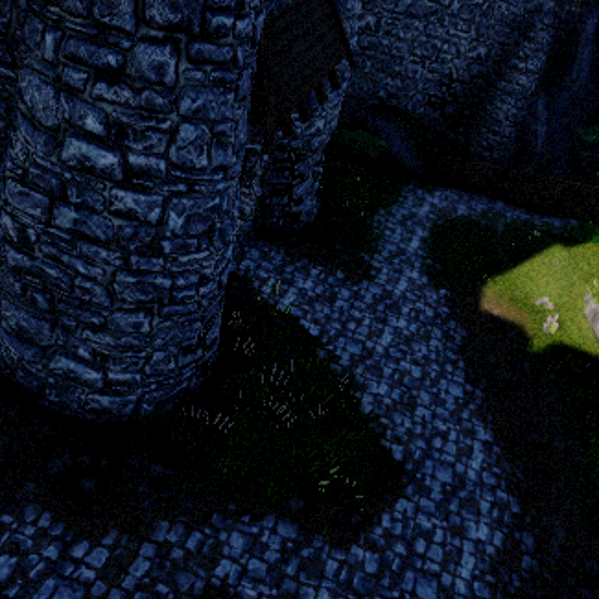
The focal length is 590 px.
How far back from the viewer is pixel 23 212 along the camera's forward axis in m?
9.39

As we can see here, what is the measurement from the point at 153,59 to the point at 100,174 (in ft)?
5.69

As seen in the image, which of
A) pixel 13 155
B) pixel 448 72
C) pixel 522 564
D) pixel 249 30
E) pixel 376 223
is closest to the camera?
pixel 249 30

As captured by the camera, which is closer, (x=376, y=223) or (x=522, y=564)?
(x=522, y=564)

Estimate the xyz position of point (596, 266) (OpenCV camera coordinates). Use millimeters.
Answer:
(9802, -982, 19818)

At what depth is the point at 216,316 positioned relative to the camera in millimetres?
11722

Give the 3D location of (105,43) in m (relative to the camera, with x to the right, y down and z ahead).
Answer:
(-2.49, -3.23, 7.94)

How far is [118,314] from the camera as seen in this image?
9948 millimetres

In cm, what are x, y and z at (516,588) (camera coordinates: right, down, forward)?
(419, 561, 1087)

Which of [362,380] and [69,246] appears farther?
[362,380]

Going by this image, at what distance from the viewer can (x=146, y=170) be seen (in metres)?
8.67

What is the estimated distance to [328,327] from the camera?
50.2 ft

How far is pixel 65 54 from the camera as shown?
810cm

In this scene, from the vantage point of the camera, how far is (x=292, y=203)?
17.8 meters

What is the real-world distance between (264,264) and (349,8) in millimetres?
6650

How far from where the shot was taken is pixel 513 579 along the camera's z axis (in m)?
11.0

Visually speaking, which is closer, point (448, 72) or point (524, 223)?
point (524, 223)

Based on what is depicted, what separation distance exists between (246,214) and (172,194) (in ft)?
25.5

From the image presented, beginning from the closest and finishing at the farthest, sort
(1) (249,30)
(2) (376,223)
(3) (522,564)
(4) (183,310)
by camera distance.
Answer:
(1) (249,30) < (4) (183,310) < (3) (522,564) < (2) (376,223)

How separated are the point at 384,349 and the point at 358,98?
43.9 ft

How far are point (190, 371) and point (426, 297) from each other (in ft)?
28.0

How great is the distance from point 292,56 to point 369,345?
7.00 metres

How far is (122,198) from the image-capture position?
8743 mm
